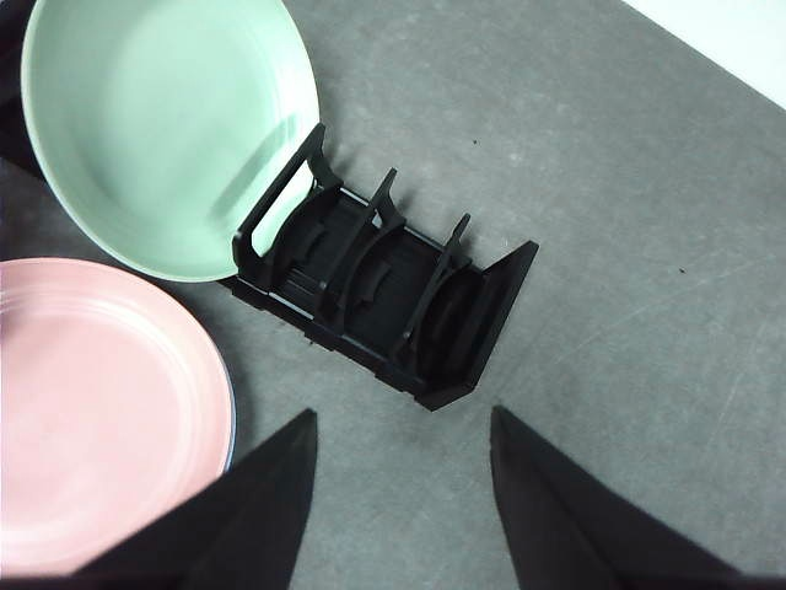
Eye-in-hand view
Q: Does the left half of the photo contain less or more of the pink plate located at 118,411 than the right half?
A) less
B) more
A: B)
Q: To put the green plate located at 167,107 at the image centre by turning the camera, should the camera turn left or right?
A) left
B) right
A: A)
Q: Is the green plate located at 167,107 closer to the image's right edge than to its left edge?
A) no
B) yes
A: A)
